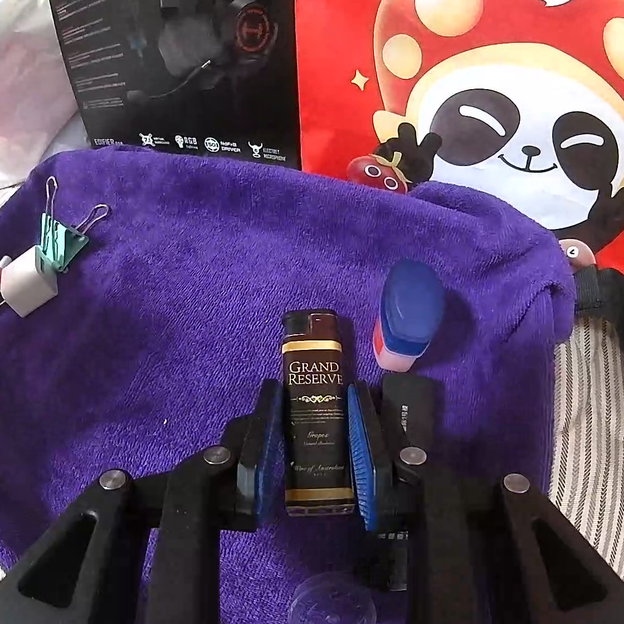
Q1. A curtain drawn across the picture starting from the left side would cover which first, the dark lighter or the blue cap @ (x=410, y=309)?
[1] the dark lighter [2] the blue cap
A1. [1] the dark lighter

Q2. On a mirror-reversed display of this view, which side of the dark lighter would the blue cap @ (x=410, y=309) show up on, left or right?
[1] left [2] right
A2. [1] left

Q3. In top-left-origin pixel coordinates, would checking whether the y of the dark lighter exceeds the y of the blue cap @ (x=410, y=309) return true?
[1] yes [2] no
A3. [1] yes

